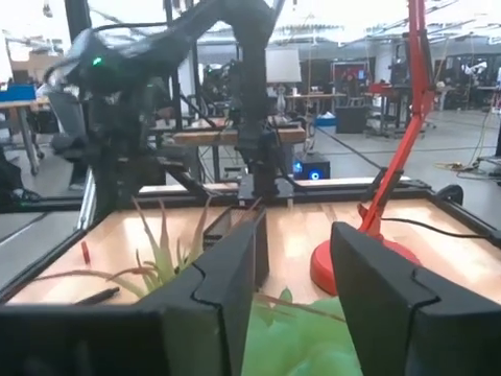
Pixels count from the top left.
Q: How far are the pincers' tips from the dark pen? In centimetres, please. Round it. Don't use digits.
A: forty-one centimetres
